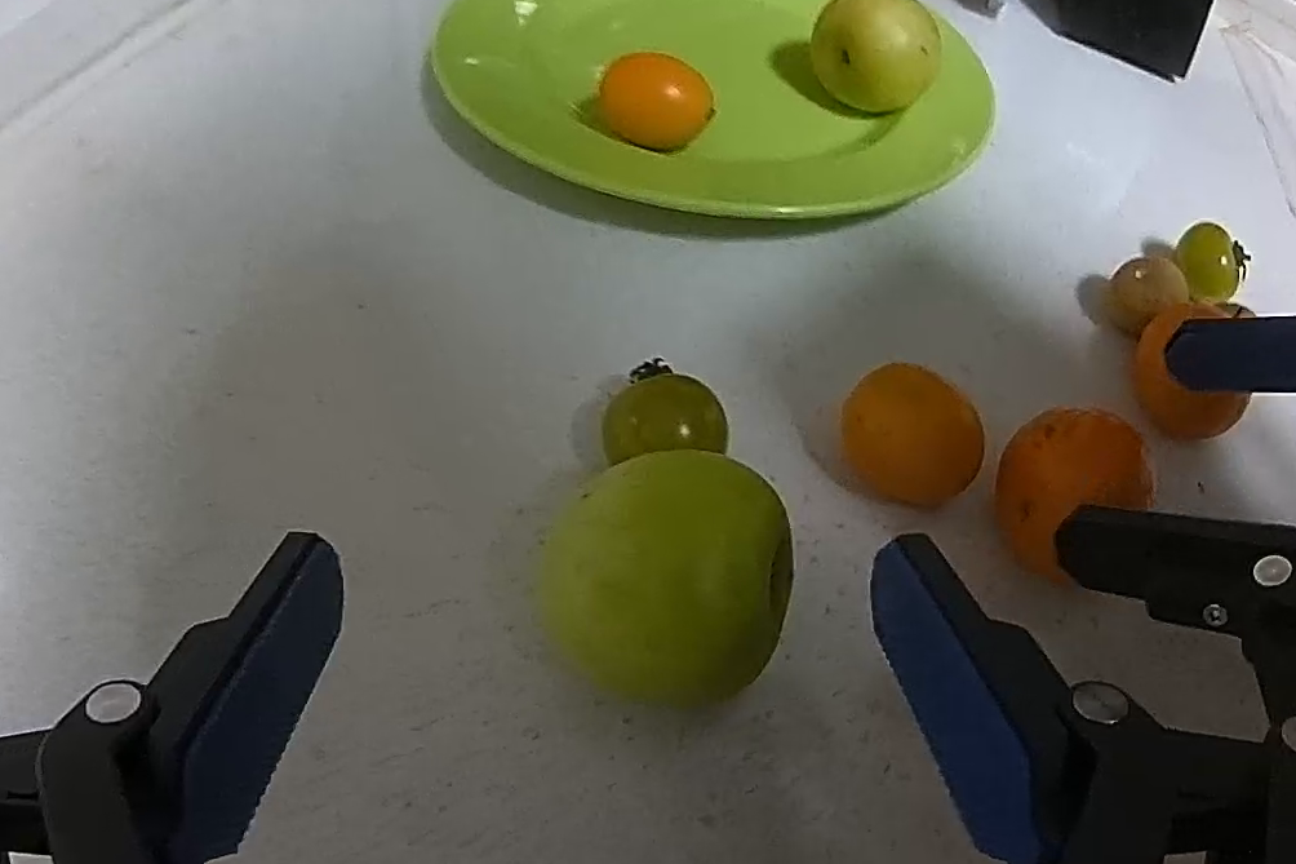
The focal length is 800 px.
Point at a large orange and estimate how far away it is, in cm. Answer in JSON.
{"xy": [1068, 487], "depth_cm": 14.8}
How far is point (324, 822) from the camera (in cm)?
13.2
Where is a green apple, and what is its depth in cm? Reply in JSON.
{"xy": [665, 575], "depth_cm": 12.6}
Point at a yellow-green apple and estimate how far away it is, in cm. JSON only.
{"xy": [875, 49], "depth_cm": 25.8}
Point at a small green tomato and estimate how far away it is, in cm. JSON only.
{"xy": [662, 417], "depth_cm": 17.4}
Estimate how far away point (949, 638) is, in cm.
8.2
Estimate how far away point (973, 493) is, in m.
0.19
